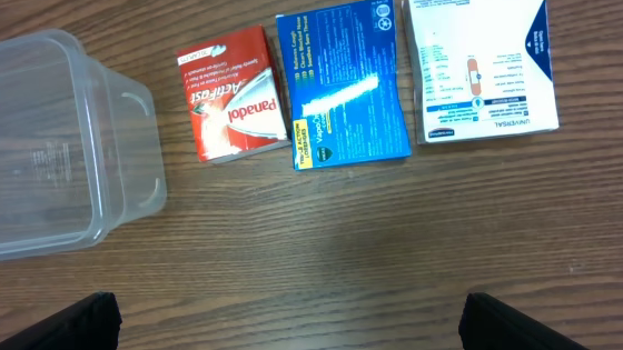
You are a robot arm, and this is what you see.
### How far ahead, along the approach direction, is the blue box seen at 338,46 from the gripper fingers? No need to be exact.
approximately 19 centimetres

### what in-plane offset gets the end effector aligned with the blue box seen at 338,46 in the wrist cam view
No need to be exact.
right 4 centimetres, then up 5 centimetres

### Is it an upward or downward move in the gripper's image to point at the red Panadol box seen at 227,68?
up

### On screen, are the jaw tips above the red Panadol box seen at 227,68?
no

